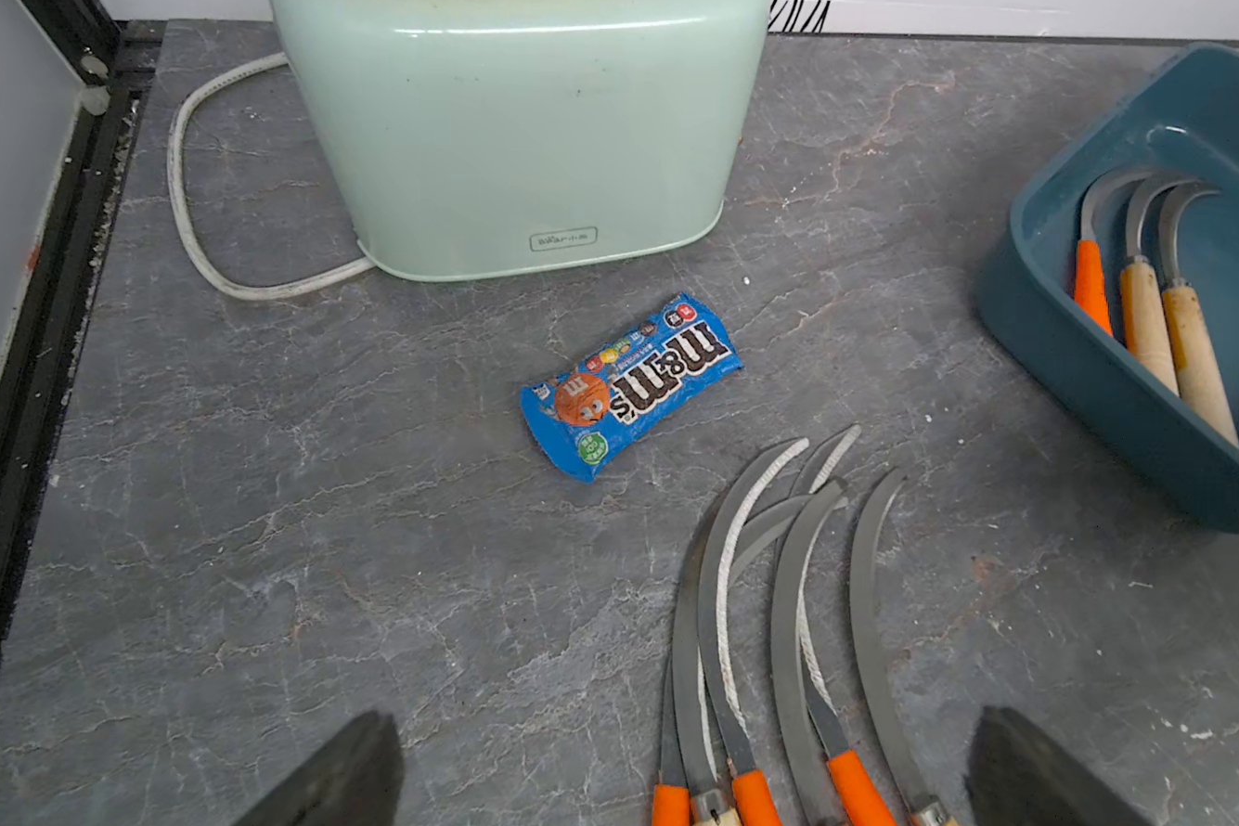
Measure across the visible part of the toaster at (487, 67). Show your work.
Real size ≈ 20.6 cm
Edge pixels: (292, 69), (757, 65)
Size in the image = sqrt((757 - 292)^2 + (69 - 65)^2) = 465 px
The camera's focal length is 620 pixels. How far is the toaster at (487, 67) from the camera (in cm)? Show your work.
Distance = focal length * real size / size in the image = 620 * 20.6 / 465 = 27.5 cm
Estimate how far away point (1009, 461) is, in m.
0.388
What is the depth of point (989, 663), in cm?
33.1
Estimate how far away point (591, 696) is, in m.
0.296
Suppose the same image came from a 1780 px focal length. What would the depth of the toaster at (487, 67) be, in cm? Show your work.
Distance = focal length * real size / size in the image = 1780 * 20.6 / 465 = 78.9 cm
